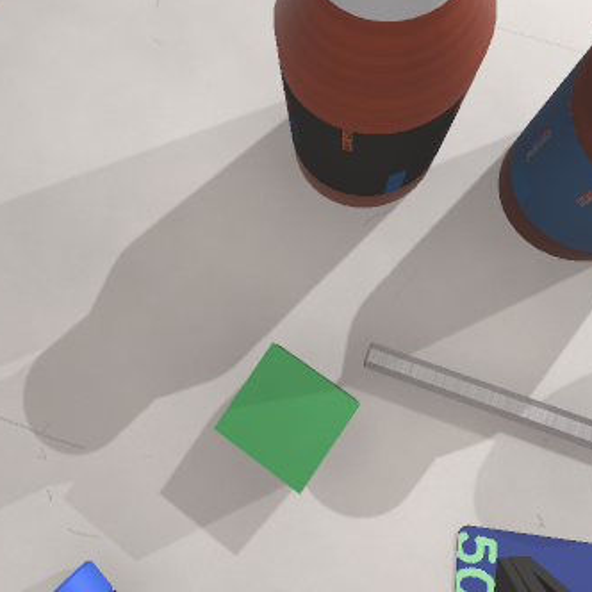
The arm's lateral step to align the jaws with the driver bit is 7.5 centimetres right.
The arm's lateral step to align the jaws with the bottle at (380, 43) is 2.6 centimetres right.
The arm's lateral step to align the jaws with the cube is 1.3 centimetres right.
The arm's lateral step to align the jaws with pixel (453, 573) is 6.3 centimetres right.
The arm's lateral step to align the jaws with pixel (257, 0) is 0.6 centimetres right.
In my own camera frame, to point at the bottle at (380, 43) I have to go up.
